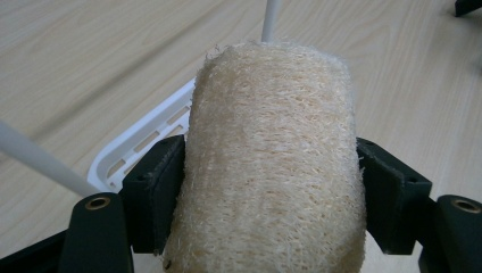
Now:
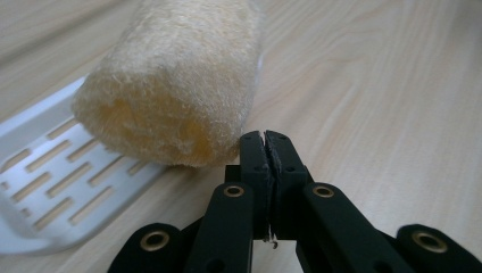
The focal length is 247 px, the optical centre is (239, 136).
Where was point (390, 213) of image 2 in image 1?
hidden
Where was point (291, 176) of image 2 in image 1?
on the gripper
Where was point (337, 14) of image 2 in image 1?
[336, 43]
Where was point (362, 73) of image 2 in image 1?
[359, 90]
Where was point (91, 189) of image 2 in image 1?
hidden
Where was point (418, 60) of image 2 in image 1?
[403, 77]
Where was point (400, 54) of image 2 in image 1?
[389, 73]
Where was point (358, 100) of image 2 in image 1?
[357, 112]
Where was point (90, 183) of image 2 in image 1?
hidden
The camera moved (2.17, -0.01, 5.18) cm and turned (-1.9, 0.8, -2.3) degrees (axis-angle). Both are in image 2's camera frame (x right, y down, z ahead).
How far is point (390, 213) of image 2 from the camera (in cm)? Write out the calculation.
In image 1: hidden, so can't triangulate
Estimated depth ≈ 13.2 cm
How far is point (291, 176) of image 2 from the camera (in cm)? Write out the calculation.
In image 1: it moves with the camera, so can't triangulate
Estimated depth ≈ 7.7 cm
